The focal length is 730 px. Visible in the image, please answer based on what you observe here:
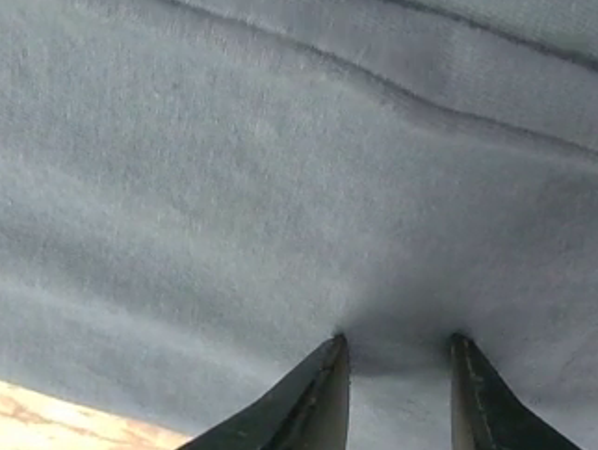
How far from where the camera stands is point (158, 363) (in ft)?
0.552

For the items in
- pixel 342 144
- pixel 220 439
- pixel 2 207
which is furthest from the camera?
pixel 2 207

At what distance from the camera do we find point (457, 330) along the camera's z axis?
13.8 centimetres

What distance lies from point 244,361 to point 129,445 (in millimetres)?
61

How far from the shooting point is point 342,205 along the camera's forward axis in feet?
0.414

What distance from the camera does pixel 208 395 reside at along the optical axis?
0.172 metres

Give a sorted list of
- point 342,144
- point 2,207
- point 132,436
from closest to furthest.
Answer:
point 342,144 → point 2,207 → point 132,436

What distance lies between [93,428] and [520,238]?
0.131 meters

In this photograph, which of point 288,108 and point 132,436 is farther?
point 132,436

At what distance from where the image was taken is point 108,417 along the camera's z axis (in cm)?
19.4

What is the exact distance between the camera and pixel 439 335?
14.0cm

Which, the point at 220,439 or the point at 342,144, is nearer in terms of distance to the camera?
the point at 220,439

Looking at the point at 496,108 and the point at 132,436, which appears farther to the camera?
the point at 132,436

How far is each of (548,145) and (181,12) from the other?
0.193ft

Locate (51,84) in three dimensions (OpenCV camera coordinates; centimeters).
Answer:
(-4.0, -2.3, 13.0)

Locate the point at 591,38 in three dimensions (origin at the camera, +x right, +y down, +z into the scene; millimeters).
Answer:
(41, -27, 99)

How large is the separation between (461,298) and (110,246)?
0.224ft

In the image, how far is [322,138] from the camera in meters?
0.120

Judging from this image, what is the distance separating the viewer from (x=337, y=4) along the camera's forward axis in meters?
0.107

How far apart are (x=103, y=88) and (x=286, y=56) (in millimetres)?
33

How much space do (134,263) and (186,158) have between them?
0.029 metres

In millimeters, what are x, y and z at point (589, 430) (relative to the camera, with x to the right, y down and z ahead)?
(62, 44, 147)

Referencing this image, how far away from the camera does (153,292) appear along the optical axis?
15.3 cm
